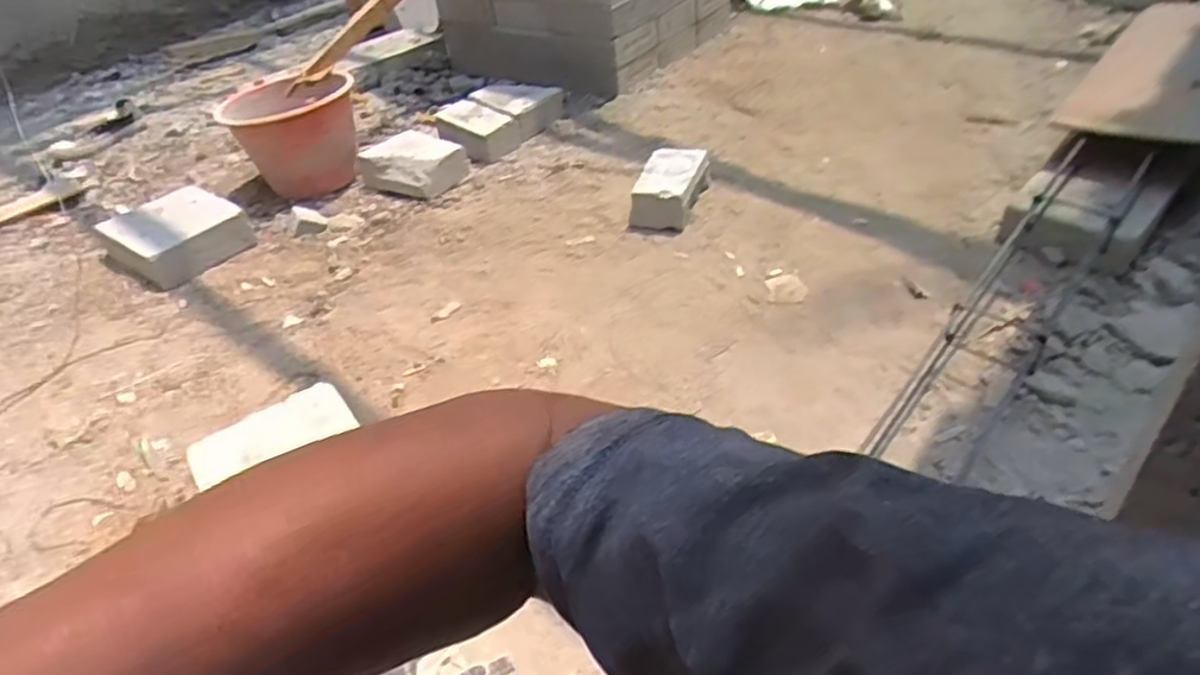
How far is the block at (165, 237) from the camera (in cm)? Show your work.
Opposite edges: (120, 265), (238, 206)
Real size ≈ 25.7 cm
Size in pixels = sqrt((238 - 120)^2 + (265 - 206)^2) = 132 px
Focal length ≈ 750 px
Depth = focal length * real size / size in pixels = 750 * 25.7 / 132 = 146.0 cm
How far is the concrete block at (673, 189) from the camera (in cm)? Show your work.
Opposite edges: (668, 147), (668, 230)
Real size ≈ 16.3 cm
Size in pixels = 230 - 147 = 83 px
Depth = focal length * real size / size in pixels = 750 * 16.3 / 83 = 147.3 cm
